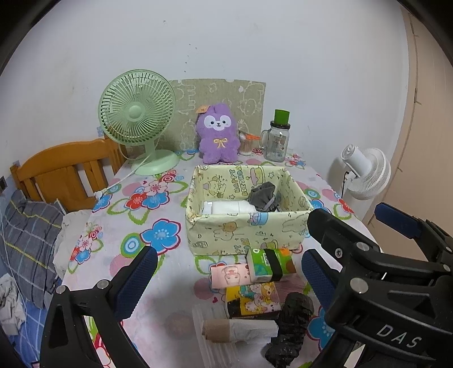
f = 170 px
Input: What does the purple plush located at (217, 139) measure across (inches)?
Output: ~5.0 in.
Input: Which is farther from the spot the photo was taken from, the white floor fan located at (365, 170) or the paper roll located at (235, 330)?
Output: The white floor fan.
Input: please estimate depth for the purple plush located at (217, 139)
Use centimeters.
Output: ~54.6 cm.
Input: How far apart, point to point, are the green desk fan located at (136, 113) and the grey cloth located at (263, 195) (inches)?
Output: ~14.4 in.
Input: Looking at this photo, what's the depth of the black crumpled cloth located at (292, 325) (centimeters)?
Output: ~17.3 cm.
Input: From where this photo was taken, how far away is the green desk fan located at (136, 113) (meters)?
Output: ~0.354 m.
